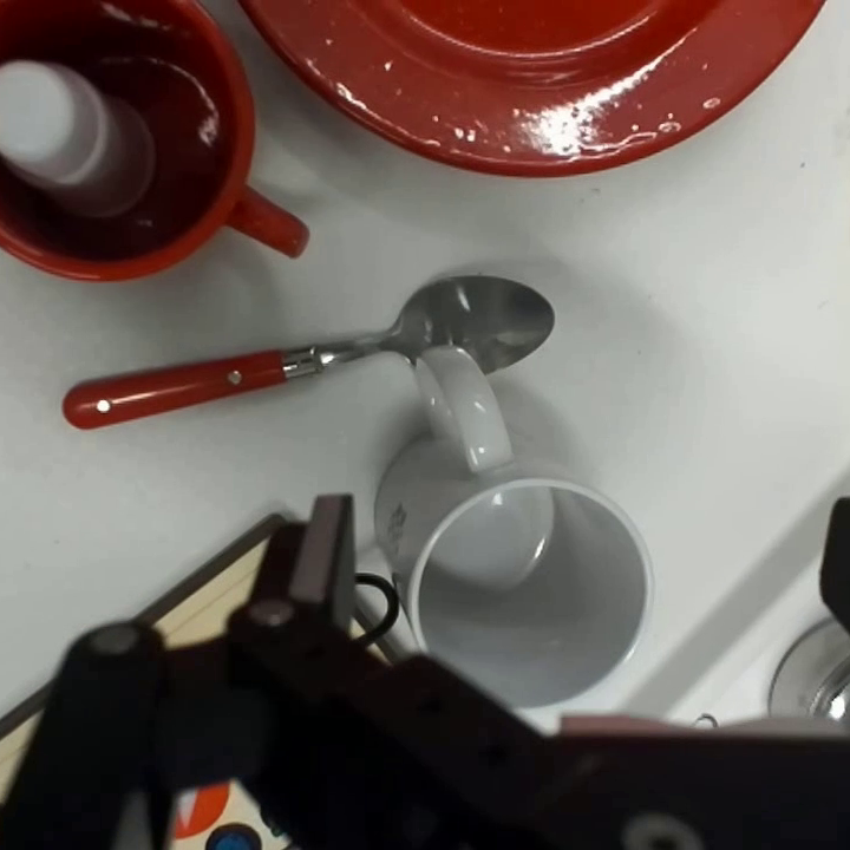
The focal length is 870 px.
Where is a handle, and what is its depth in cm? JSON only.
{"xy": [119, 399], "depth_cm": 33.0}
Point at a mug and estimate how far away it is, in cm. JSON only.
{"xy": [145, 45], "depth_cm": 30.0}
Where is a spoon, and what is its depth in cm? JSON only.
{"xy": [482, 314], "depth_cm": 34.0}
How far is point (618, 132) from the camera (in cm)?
33.3
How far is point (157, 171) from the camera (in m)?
0.322
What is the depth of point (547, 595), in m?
0.351
